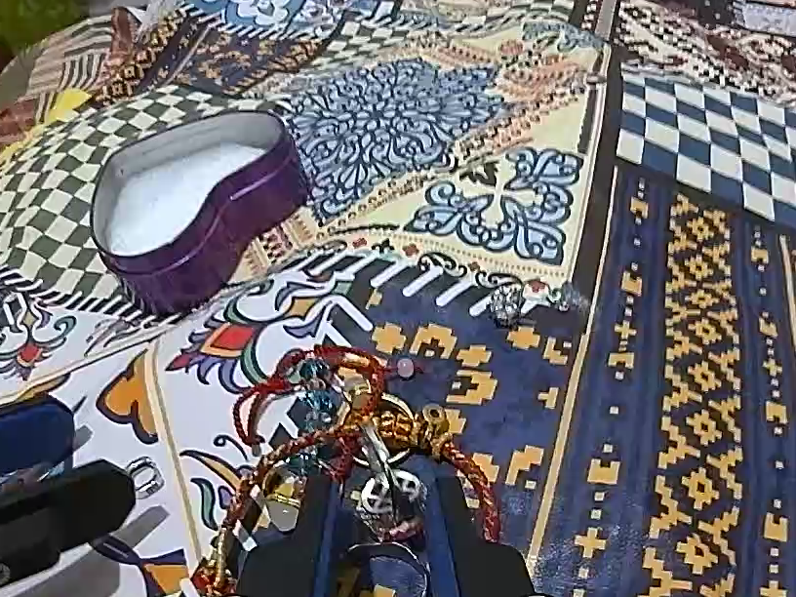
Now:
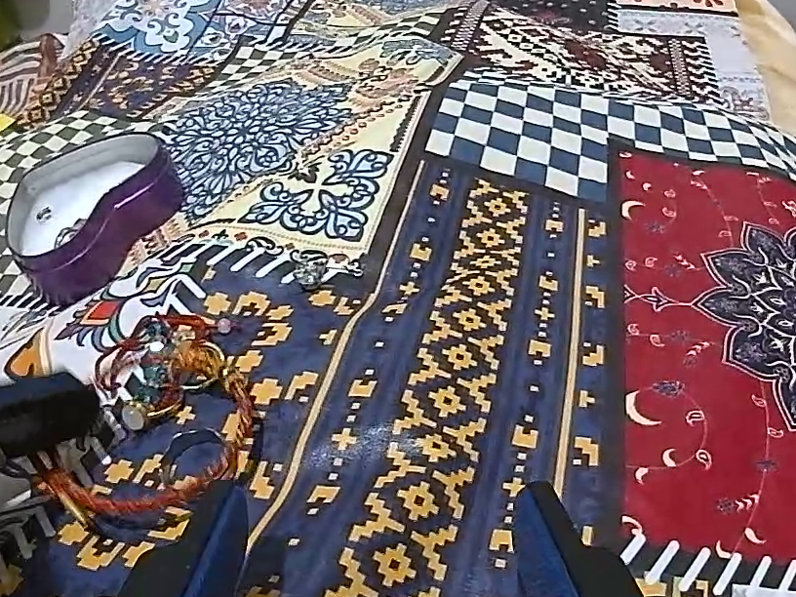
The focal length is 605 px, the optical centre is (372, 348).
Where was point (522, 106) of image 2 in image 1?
[702, 109]
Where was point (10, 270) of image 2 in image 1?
[93, 267]
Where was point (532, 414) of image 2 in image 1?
[780, 497]
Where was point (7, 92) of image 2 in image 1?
[77, 67]
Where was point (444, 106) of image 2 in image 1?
[626, 103]
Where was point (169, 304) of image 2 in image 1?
[323, 335]
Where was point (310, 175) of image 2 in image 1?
[487, 175]
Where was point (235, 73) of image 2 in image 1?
[342, 51]
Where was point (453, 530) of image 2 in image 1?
out of view
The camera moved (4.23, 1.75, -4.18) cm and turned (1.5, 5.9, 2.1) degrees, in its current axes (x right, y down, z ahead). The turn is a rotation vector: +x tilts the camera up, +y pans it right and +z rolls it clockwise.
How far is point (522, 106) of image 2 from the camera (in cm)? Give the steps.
In image 1: (702, 109)
Lens distortion: too large to triangulate
Depth ~ 27.8 cm
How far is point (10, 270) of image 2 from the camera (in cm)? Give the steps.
In image 1: (93, 267)
Lens distortion: too large to triangulate
Depth ~ 30.2 cm
